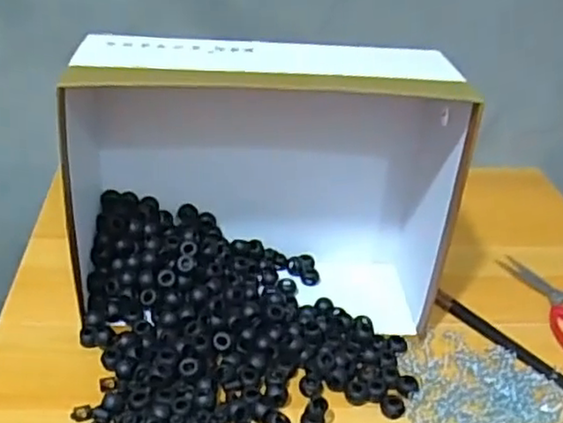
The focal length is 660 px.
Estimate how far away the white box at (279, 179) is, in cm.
55.8
